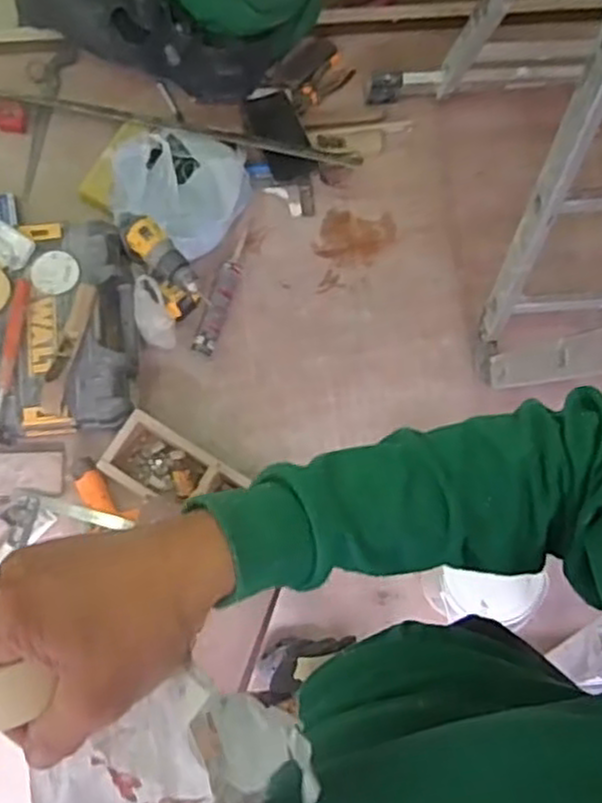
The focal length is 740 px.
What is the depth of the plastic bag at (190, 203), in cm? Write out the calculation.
Edge pixels: (111, 196), (250, 196)
Actual size ≈ 30.0 cm
Size in the image = 250 − 111 = 139 px
Distance = focal length × actual size / size in the image = 740 × 30.0 / 139 = 159.7 cm
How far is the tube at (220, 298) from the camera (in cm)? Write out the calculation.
Edge pixels: (246, 225), (201, 354)
Actual size ≈ 28.8 cm
Size in the image = √((246 − 201)² + (354 − 225)²) = 137 px
Distance = focal length × actual size / size in the image = 740 × 28.8 / 137 = 155.6 cm
